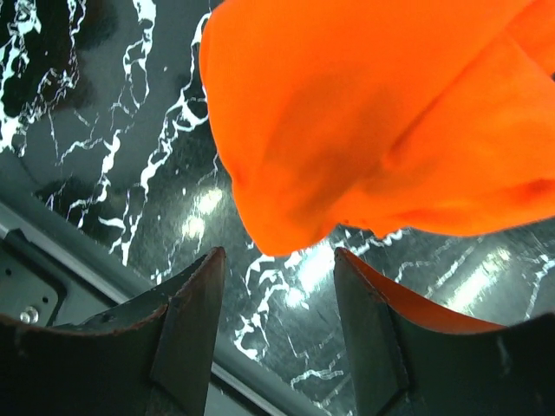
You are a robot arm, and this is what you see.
Question: Checking alignment with the orange cloth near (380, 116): does the arm go left or right?
Answer: Right.

Question: How far is the orange cloth beyond where the jaws currently end, along the gripper axis?
Answer: 1 inch.

